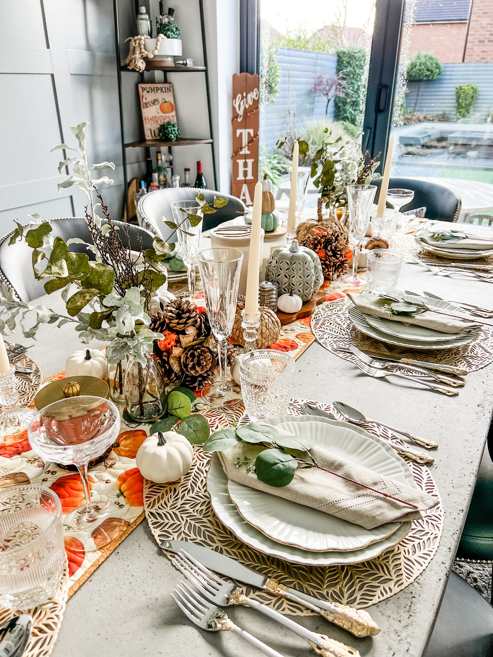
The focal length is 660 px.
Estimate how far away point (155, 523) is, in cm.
79.0
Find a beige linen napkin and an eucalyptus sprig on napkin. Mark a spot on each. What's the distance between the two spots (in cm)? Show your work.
Beige linen napkin: at (336, 489), depth ≈ 78.6 cm
Eucalyptus sprig on napkin: at (275, 454), depth ≈ 81.0 cm
Gap across the image ≈ 7.9 cm
Depth gap = 81.0 - 78.6 = 2.4 cm
Total distance = sqrt(gap across the image^2 + depth gap^2) = sqrt(7.9^2 + 2.4^2) = 8.3 cm
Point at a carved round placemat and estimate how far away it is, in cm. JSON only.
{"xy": [320, 583], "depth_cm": 71.4}
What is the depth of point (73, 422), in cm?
81.5
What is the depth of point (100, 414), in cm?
82.9
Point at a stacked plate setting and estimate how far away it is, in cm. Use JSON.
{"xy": [305, 521], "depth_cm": 76.4}
